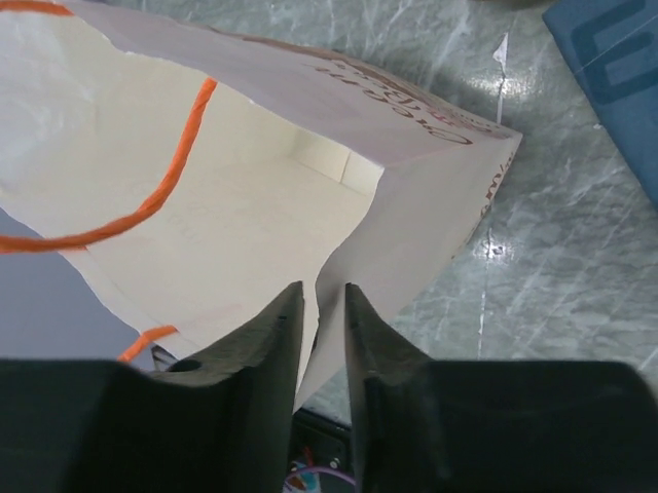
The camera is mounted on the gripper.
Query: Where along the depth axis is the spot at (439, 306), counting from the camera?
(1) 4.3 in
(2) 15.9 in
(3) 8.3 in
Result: 2
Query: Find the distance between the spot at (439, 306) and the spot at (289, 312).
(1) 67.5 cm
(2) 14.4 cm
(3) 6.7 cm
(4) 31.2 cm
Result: 4
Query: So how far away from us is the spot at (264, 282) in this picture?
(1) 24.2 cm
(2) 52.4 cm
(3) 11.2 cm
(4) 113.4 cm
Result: 1
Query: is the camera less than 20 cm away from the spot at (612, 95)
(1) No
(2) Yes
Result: 1
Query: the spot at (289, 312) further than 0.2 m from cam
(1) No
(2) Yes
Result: 1
